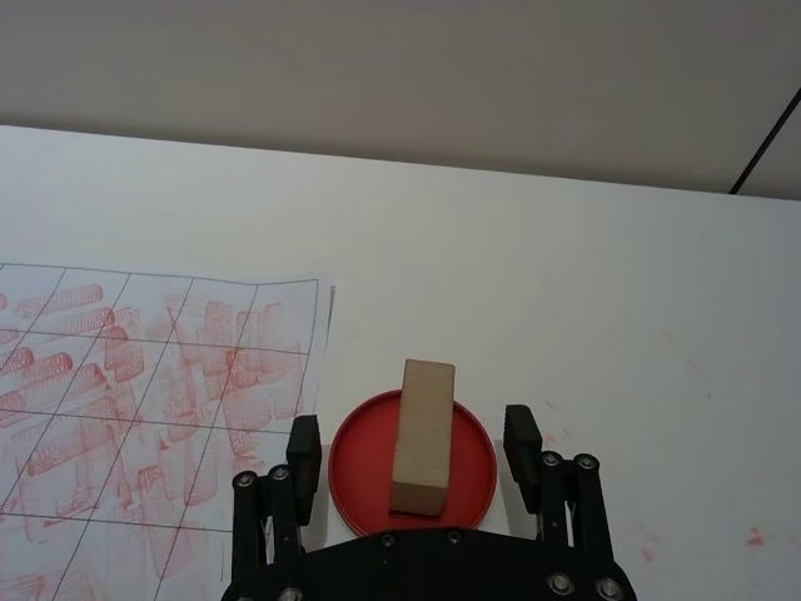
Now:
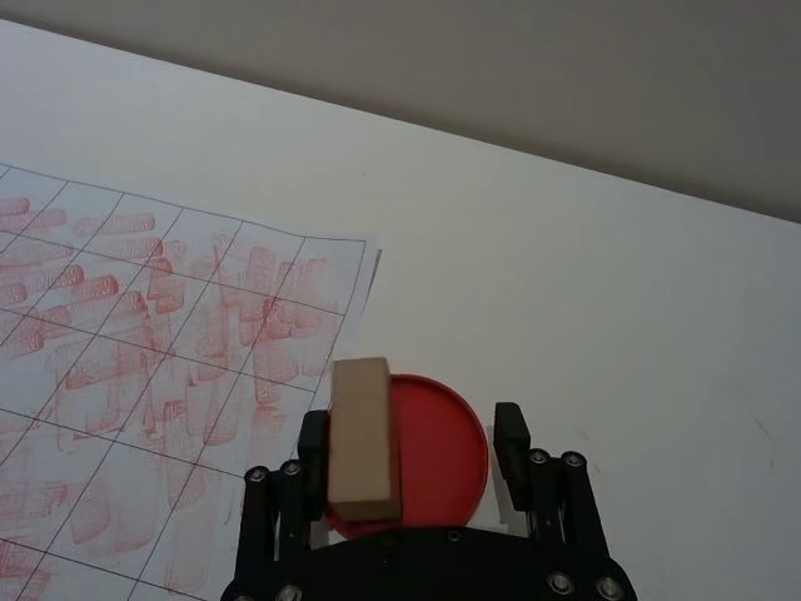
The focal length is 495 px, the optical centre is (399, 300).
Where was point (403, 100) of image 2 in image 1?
[333, 144]
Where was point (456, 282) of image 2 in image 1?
[409, 306]
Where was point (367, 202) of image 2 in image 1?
[313, 243]
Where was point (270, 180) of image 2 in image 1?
[215, 236]
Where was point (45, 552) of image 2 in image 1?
out of view
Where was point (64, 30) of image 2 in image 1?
out of view
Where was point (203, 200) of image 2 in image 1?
[150, 264]
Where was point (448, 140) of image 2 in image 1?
[381, 176]
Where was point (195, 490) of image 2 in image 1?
[183, 553]
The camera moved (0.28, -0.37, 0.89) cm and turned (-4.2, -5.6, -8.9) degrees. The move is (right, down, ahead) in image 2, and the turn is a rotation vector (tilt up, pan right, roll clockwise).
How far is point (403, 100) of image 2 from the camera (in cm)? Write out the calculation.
Match in image 1: (333, 144)
Lens distortion: small
Without the rotation = (333, 144) rotated by (4.2, 5.6, 8.9) degrees = (409, 99)
Parallax in x = 409 - 403 = 6 px, too small to triangulate
Depth ≈ 29.6 cm
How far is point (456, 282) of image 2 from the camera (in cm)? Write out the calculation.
Match in image 1: (409, 306)
Lens distortion: small
Without the rotation = (409, 306) rotated by (4.2, 5.6, 8.9) degrees = (459, 275)
Parallax in y = 275 - 282 = -7 px, too small to triangulate
Depth ≈ 23.4 cm
